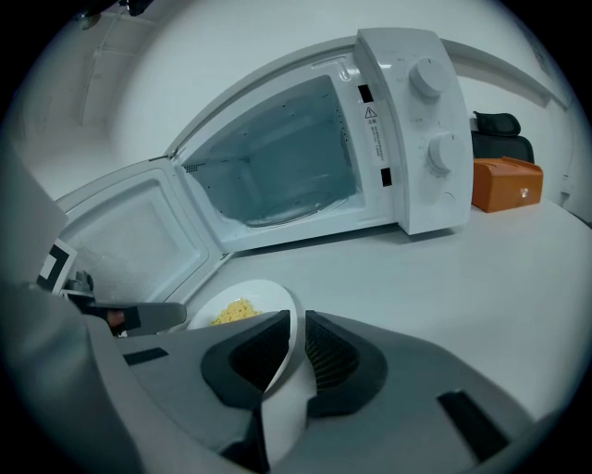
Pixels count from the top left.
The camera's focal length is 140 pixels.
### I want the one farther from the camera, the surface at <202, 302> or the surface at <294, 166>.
The surface at <294, 166>.

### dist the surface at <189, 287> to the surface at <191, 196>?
About 171 millimetres.

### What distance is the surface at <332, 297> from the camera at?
About 135 millimetres.

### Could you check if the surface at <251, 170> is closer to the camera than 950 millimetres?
Yes.

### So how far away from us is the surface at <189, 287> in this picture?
About 210 millimetres.

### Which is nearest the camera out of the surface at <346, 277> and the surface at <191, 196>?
The surface at <346, 277>.

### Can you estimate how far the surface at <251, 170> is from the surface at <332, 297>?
About 453 millimetres.

